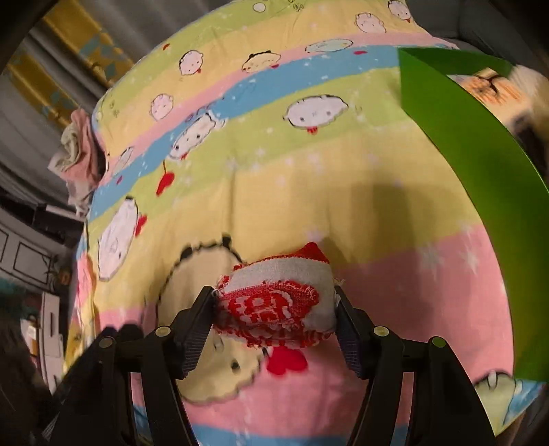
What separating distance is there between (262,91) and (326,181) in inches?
8.56

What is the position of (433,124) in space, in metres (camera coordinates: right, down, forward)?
(0.134, -0.092, 0.120)

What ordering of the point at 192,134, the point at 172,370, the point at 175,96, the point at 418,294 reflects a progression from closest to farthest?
the point at 172,370 < the point at 418,294 < the point at 192,134 < the point at 175,96

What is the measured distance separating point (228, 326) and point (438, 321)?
0.409 ft

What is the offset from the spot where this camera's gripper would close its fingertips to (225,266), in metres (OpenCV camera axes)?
(-0.041, -0.010, 0.046)

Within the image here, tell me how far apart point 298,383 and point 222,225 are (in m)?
0.147

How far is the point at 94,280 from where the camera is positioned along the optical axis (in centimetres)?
28.5

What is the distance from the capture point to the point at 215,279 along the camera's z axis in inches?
6.86

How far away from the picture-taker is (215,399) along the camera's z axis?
0.123 m

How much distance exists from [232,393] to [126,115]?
0.679 m

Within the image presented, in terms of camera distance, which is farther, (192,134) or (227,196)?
(192,134)

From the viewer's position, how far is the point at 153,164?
1.094ft

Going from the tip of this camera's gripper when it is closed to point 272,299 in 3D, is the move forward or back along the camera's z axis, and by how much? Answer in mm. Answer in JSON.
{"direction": "back", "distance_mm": 36}

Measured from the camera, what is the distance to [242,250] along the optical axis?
175 mm

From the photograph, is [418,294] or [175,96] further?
[175,96]

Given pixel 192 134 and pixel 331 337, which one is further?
pixel 192 134

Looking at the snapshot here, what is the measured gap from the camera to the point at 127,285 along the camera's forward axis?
0.771 feet

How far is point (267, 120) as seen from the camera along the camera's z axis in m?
0.240

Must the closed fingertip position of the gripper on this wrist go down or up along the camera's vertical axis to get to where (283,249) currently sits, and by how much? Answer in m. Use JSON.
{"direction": "up", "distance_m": 0.026}

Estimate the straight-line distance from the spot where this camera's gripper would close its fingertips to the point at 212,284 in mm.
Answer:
69

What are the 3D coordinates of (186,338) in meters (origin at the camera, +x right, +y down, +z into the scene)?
(-0.033, 0.040, 0.070)

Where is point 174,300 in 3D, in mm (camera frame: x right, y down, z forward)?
(-97, 64, 186)

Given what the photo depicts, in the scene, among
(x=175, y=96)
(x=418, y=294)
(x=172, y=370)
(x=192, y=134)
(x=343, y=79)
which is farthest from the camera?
(x=175, y=96)

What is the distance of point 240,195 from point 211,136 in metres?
0.142

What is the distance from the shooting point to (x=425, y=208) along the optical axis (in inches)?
4.81

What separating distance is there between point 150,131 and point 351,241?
0.553 metres

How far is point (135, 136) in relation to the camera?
466mm
